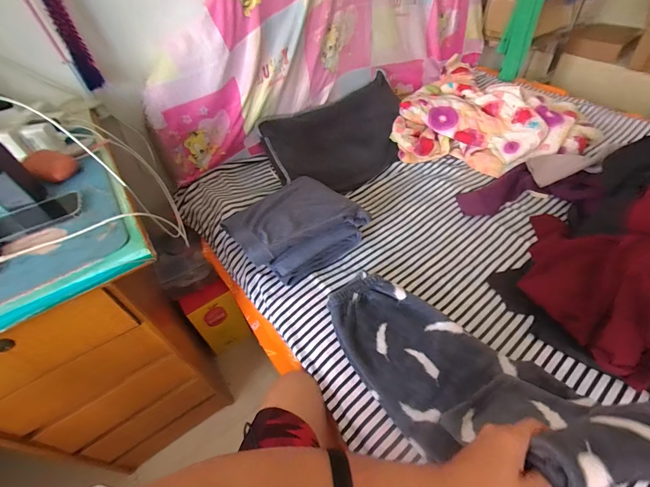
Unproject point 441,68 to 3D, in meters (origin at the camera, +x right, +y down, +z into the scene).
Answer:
(0.539, -0.808, 1.450)

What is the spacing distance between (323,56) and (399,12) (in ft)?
1.137

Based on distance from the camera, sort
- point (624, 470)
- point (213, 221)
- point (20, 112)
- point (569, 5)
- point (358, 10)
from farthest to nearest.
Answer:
1. point (569, 5)
2. point (358, 10)
3. point (213, 221)
4. point (20, 112)
5. point (624, 470)

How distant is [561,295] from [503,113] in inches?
28.19

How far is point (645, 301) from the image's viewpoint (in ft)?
1.816

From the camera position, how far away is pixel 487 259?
0.845 m

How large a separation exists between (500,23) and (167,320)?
1.889m

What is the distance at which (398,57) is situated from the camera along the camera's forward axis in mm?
1261

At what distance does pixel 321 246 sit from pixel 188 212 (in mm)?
463

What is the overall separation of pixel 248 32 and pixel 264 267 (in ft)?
2.241

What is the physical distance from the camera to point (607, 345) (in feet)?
1.903

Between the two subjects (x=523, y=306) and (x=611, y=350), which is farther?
(x=523, y=306)

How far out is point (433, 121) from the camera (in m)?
1.103

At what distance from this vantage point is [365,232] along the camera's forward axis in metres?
0.915

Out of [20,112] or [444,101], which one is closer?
[20,112]

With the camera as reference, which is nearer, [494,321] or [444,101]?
[494,321]

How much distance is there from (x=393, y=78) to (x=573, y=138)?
69.3cm

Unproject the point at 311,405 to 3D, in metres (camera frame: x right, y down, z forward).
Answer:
(-0.027, 0.319, 0.619)

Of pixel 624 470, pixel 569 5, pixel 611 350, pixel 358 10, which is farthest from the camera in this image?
pixel 569 5

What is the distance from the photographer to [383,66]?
1250 mm

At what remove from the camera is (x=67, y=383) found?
59.8 cm

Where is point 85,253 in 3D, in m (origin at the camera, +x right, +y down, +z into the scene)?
(-0.358, 0.015, 0.469)

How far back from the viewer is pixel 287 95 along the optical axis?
42.69 inches
